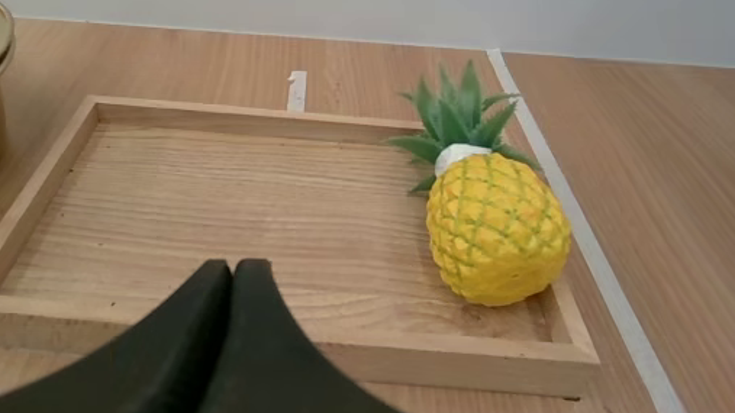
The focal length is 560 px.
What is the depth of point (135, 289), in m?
0.253
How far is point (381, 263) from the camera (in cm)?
27.4
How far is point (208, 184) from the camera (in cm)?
31.2
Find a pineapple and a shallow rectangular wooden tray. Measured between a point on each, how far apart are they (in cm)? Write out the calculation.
Pineapple: pixel (496, 222), depth ≈ 22.5 cm
Shallow rectangular wooden tray: pixel (148, 189), depth ≈ 30.6 cm
Gap in the image plane ≈ 16.1 cm
Depth gap = 30.6 − 22.5 = 8.1 cm
Distance = √(gap in the image plane² + depth gap²) = √(16.1² + 8.1²) = 18.0 cm
